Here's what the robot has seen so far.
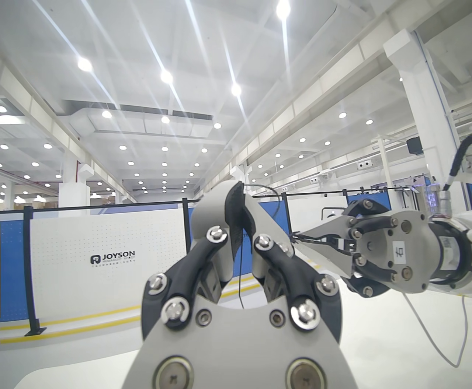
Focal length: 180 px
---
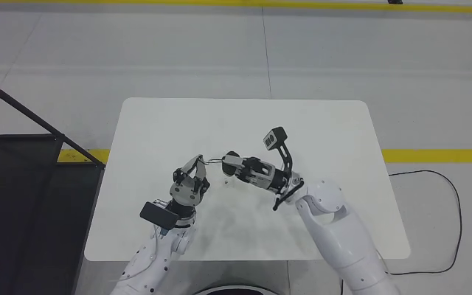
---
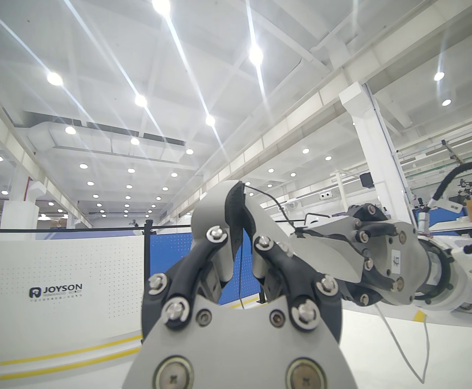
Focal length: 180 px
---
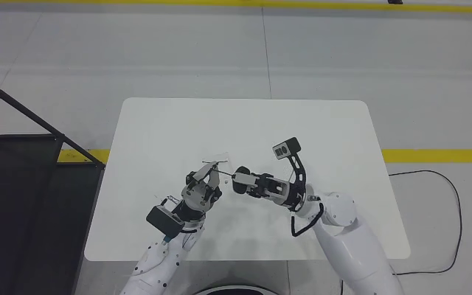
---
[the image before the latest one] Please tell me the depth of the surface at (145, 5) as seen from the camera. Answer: About 2.007 m.
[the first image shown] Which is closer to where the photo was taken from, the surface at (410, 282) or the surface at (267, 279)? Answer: The surface at (267, 279).
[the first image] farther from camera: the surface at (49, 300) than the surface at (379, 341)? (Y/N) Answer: Y.
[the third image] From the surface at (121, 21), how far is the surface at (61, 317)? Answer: About 3.323 m.
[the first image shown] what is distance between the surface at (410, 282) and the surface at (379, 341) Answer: About 0.324 m.
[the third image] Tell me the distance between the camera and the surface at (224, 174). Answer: About 5.708 m.
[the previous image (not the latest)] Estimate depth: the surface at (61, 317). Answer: About 1.145 m.
